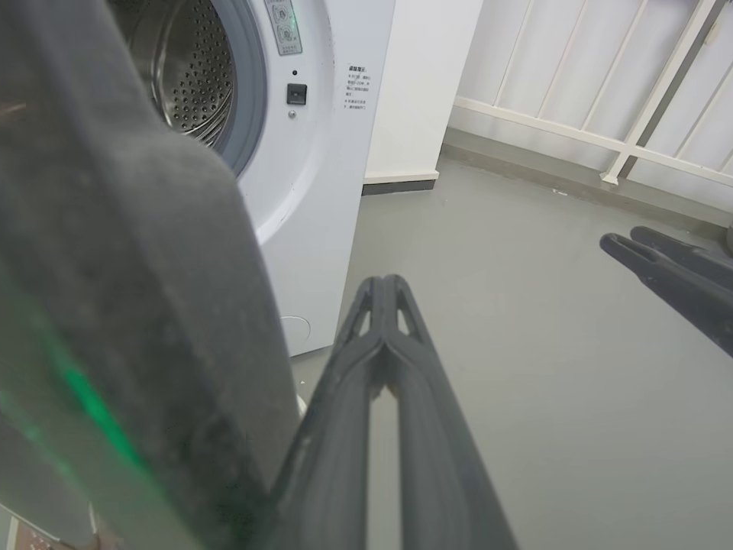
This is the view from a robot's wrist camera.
(1) How much distance separates the camera from the point at (663, 334) (cm)? Leave out the unit.
Solution: 94
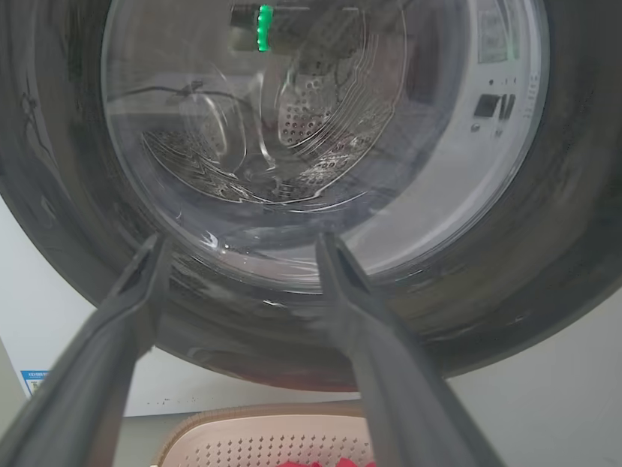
(2) How much distance separates the camera from the point at (46, 64) (cm)? Leave out the unit.
Solution: 23
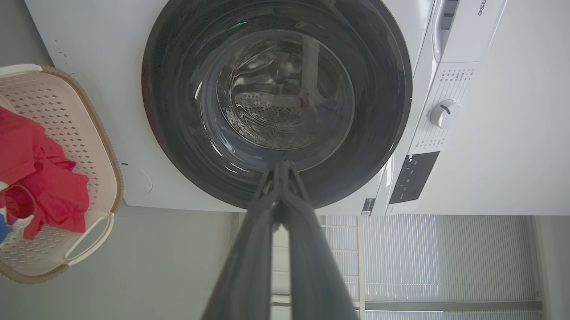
(3) How much distance separates the camera from the point at (463, 45) (cm)? Leave out the unit.
Solution: 38
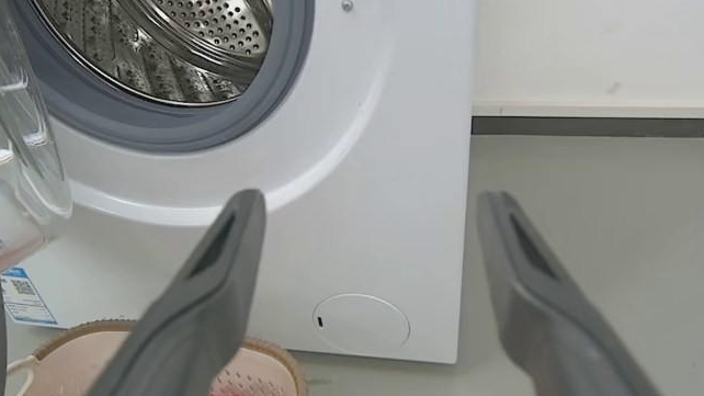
(4) How much distance separates the camera from the point at (489, 363) (cm)? Leave out the unit.
Solution: 69
